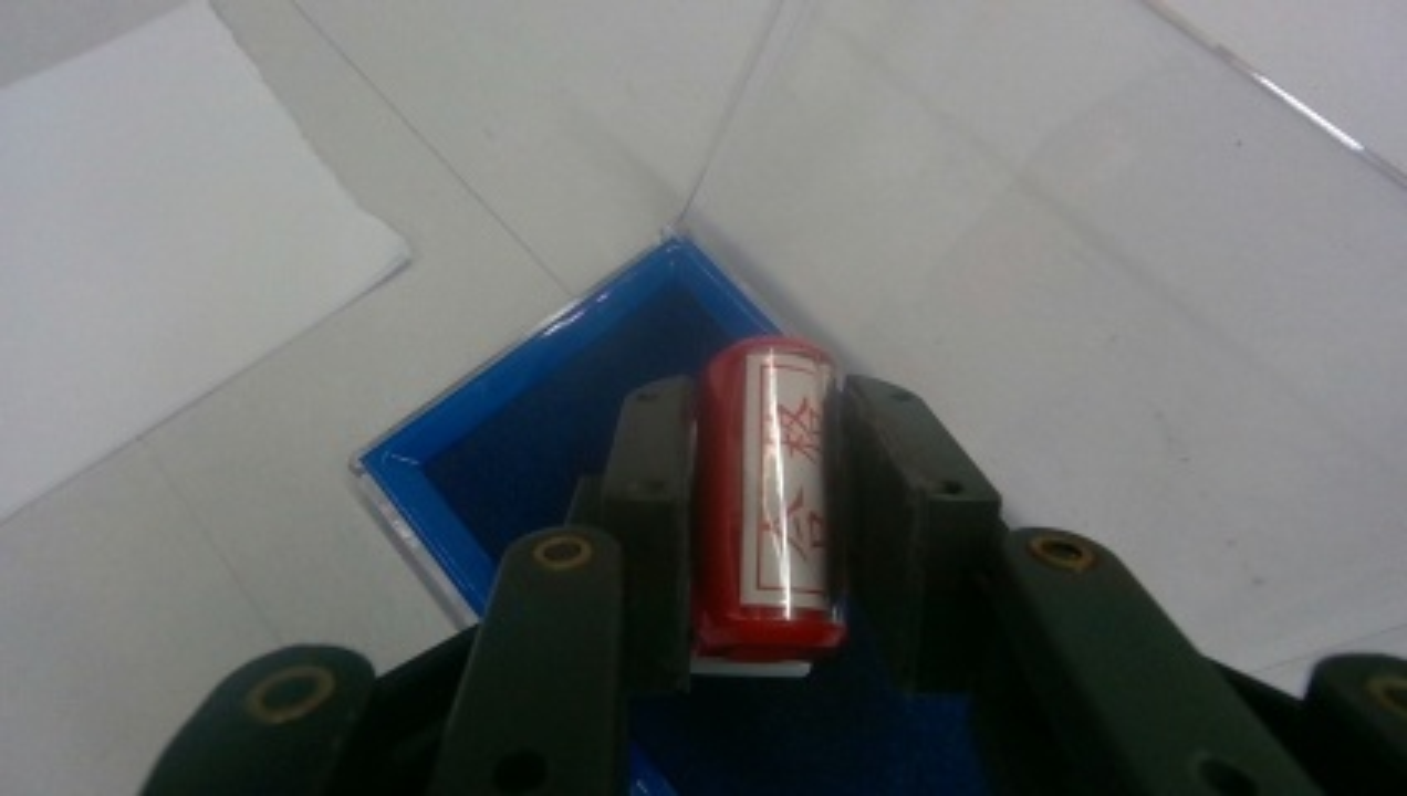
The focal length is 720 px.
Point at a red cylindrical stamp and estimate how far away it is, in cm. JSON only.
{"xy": [764, 588], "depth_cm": 8.3}
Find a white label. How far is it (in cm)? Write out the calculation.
Pixel: (788, 379)
Opposite edges: (784, 608), (788, 353)
Apparent size = √((788 - 784)² + (608 - 353)²) = 255 px
Physical size ≈ 3.3 cm
Depth = focal length · physical size / apparent size = 720 · 3.3 / 255 = 9.3 cm
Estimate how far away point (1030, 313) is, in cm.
18.1
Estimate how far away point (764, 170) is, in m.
0.19
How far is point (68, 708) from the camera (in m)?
0.13
